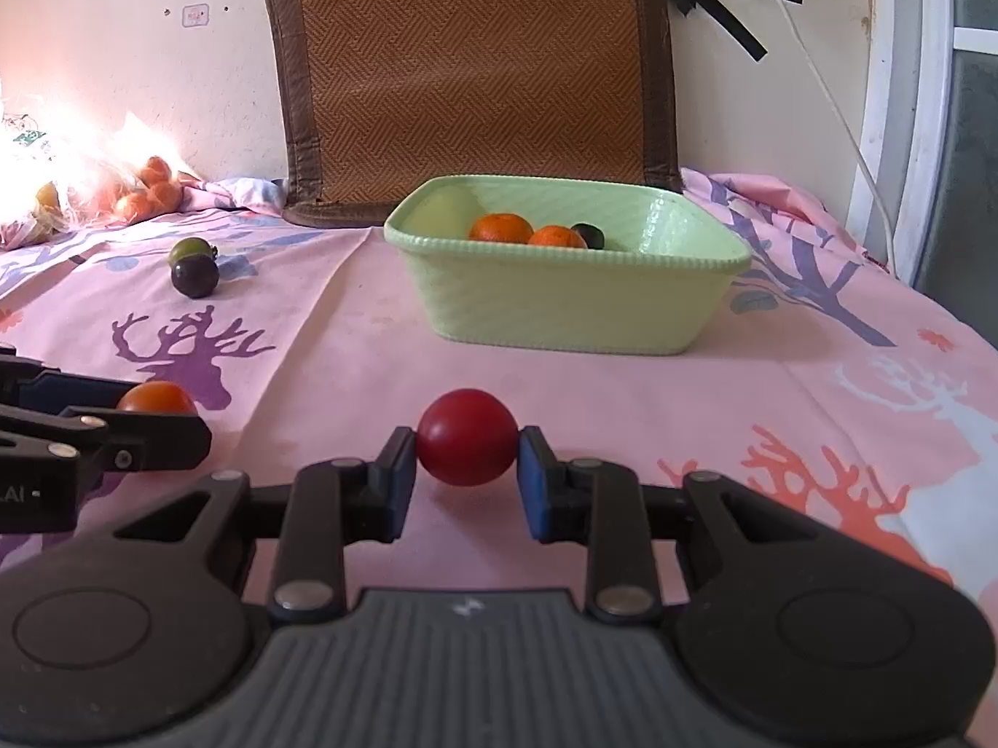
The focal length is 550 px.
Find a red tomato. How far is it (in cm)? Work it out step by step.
Location: (466, 437)
Edge pixels: (467, 389), (467, 486)
Size in the image = 486 − 389 = 97 px
Real size ≈ 2.6 cm
Depth = focal length × real size / size in the image = 550 × 2.6 / 97 = 14.7 cm
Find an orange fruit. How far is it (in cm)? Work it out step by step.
Location: (559, 233)
Edge pixels: (533, 234), (581, 237)
Size in the image = √((581 − 533)² + (237 − 234)²) = 48 px
Real size ≈ 2.5 cm
Depth = focal length × real size / size in the image = 550 × 2.5 / 48 = 28.6 cm
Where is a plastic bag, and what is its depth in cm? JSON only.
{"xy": [25, 204], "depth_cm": 42.0}
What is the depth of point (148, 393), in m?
0.160
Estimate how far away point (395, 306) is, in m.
0.294
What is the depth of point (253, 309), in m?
0.286
